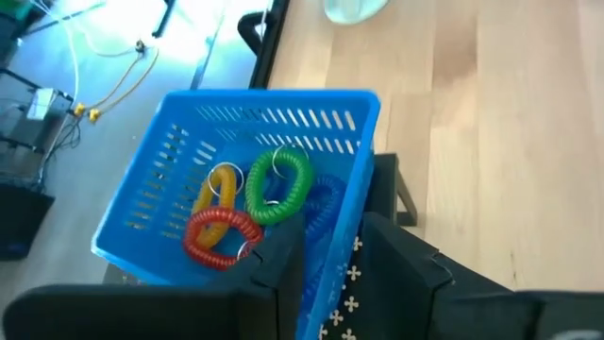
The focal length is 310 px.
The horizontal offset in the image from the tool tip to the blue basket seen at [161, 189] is eleven centimetres to the left.
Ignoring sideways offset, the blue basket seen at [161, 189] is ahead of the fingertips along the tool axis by ten centimetres.
